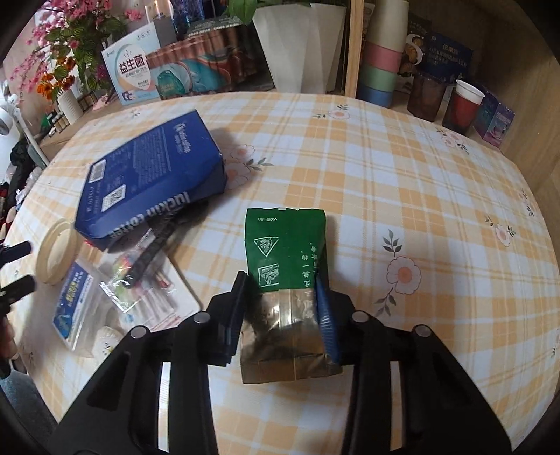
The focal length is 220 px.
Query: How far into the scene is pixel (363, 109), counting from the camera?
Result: approx. 0.280 m
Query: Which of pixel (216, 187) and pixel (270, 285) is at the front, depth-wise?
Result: pixel (270, 285)
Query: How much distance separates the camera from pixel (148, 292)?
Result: approx. 0.138 m
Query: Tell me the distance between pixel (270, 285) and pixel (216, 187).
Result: approx. 0.099 m
